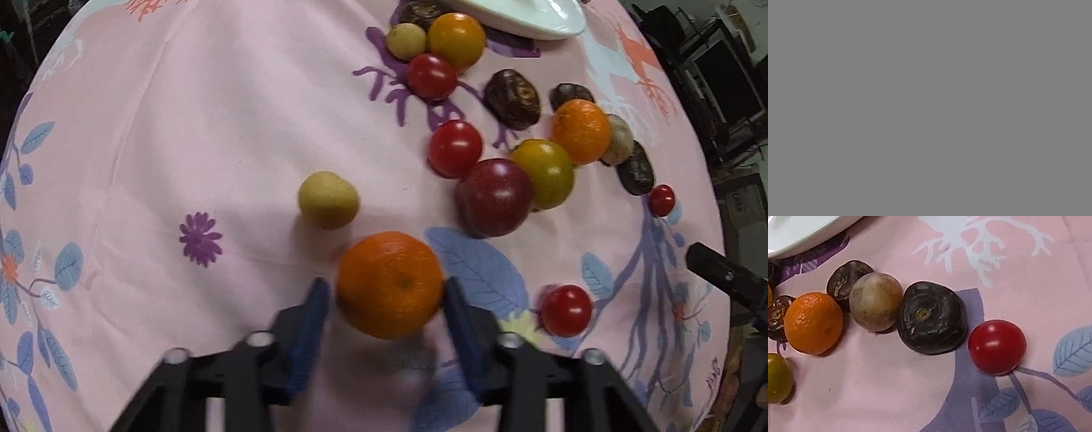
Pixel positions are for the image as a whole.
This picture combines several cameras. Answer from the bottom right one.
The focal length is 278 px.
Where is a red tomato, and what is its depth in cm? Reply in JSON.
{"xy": [997, 346], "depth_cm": 14.8}
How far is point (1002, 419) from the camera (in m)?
0.157
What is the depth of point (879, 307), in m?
0.177
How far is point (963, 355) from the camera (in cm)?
17.7
